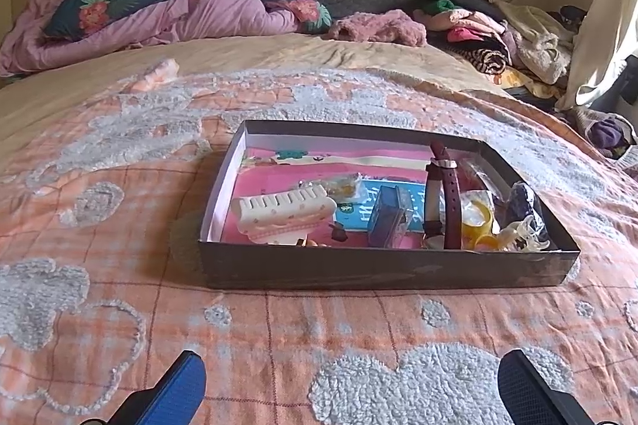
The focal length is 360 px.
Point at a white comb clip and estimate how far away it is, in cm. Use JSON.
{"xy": [270, 218], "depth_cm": 24.6}
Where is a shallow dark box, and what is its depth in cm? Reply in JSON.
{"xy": [231, 266], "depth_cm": 22.6}
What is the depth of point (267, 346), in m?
0.209
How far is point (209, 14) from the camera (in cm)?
110.3
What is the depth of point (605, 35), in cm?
118.0
